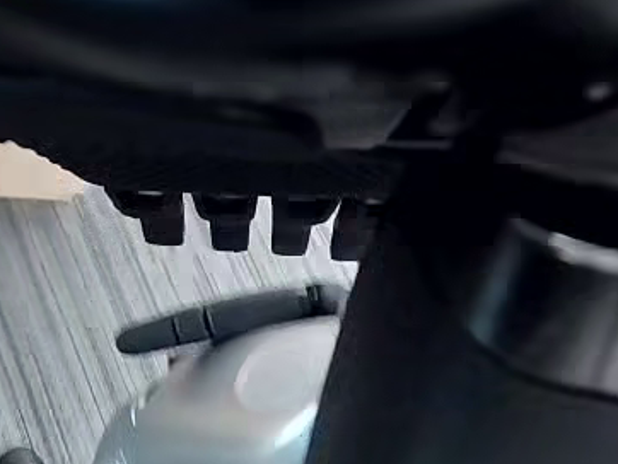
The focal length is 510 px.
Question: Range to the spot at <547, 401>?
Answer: 7.7 cm

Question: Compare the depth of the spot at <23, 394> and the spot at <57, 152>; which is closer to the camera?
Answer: the spot at <57, 152>

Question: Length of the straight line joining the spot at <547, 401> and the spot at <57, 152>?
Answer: 8.8 cm

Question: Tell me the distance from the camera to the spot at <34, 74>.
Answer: 7.1 cm

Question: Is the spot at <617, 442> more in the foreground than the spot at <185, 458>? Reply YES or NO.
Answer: YES

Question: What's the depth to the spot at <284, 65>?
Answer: 6.8 cm

